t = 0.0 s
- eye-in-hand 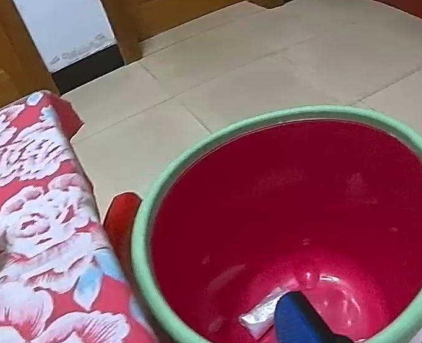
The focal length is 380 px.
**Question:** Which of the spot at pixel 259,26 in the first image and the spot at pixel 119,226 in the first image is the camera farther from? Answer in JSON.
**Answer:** {"value": "spot at pixel 259,26 in the first image"}

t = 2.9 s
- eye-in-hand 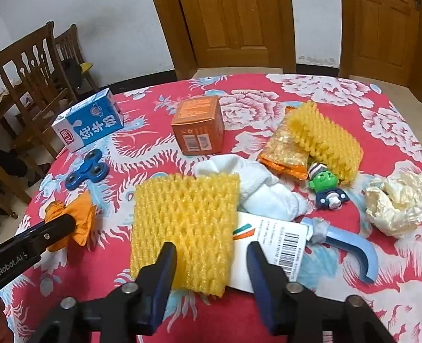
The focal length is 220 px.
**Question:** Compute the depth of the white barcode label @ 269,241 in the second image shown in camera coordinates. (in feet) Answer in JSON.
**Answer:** {"value_ft": 0.4}

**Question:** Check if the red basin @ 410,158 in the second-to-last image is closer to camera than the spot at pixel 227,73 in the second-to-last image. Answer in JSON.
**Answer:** {"value": true}

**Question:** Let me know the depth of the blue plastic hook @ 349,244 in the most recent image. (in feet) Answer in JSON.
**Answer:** {"value_ft": 0.4}

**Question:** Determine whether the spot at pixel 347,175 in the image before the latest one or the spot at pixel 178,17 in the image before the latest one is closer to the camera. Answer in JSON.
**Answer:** {"value": "spot at pixel 347,175 in the image before the latest one"}

